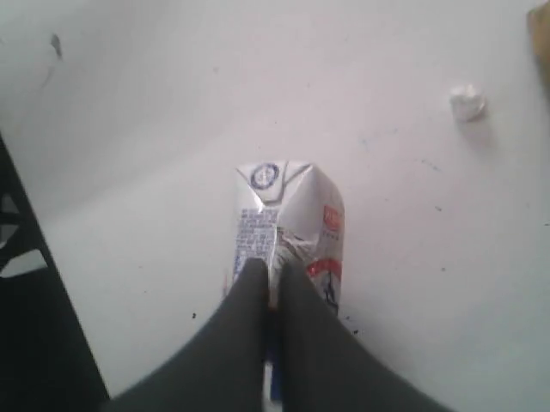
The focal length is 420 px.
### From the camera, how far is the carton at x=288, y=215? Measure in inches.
Close to 5 in.

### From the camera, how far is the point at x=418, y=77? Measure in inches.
Close to 10 in.

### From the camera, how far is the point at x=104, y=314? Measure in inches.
Close to 11 in.

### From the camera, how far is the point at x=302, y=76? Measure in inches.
Close to 11 in.

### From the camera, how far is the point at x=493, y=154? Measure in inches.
Close to 10 in.

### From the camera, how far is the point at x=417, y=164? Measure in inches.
Close to 10 in.

